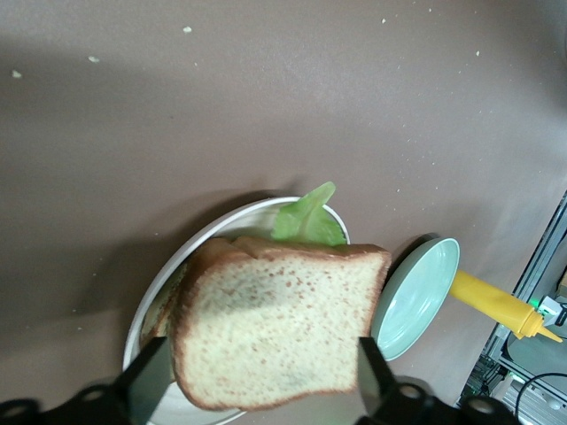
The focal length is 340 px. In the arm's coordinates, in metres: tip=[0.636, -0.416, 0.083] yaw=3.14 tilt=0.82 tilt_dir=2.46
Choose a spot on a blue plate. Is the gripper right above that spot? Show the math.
Blue plate: at (414, 294)
Going straight down, the gripper lands at: (211, 289)
Error right in the image: about 0.337 m
Error up in the image: about -0.253 m
Image right, in the arm's axes = (cos(yaw), sin(yaw)) = (cos(3.14), sin(3.14)) = (-1.000, 0.002)
Image up, in the arm's axes = (-sin(yaw), cos(yaw)) = (-0.002, -1.000)
Move = error right * image right + error up * image up = 0.337 * (-1.000, 0.002) + (-0.253) * (-0.002, -1.000) = (-0.336, 0.254) m
Target = tip + move = (0.636, -0.416) + (-0.336, 0.254) = (0.300, -0.162) m
Length of the move = sqrt((-0.336)^2 + 0.254^2) = 0.421 m
Lined up (within 0.02 m)? 0.421 >= 0.02, so no
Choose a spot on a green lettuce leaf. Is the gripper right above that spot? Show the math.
Green lettuce leaf: at (302, 221)
Going straight down, the gripper lands at: (211, 289)
Error right in the image: about 0.087 m
Error up in the image: about 0.000 m
Image right, in the arm's axes = (cos(yaw), sin(yaw)) = (cos(3.14), sin(3.14)) = (-1.000, 0.002)
Image up, in the arm's axes = (-sin(yaw), cos(yaw)) = (-0.002, -1.000)
Move = error right * image right + error up * image up = 0.087 * (-1.000, 0.002) + 0.000 * (-0.002, -1.000) = (-0.087, 0.000) m
Target = tip + move = (0.636, -0.416) + (-0.087, 0.000) = (0.549, -0.416) m
Length of the move = sqrt((-0.087)^2 + 0.000^2) = 0.087 m
Lined up (within 0.02 m)? 0.087 >= 0.02, so no
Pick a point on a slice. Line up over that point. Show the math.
Slice: at (270, 316)
Going straight down, the gripper lands at: (211, 289)
Error right in the image: about 0.030 m
Error up in the image: about -0.033 m
Image right, in the arm's axes = (cos(yaw), sin(yaw)) = (cos(3.14), sin(3.14)) = (-1.000, 0.002)
Image up, in the arm's axes = (-sin(yaw), cos(yaw)) = (-0.002, -1.000)
Move = error right * image right + error up * image up = 0.030 * (-1.000, 0.002) + (-0.033) * (-0.002, -1.000) = (-0.030, 0.033) m
Target = tip + move = (0.636, -0.416) + (-0.030, 0.033) = (0.606, -0.383) m
Length of the move = sqrt((-0.030)^2 + 0.033^2) = 0.045 m
Lined up before moving (within 0.02 m)? 0.045 >= 0.02, so no
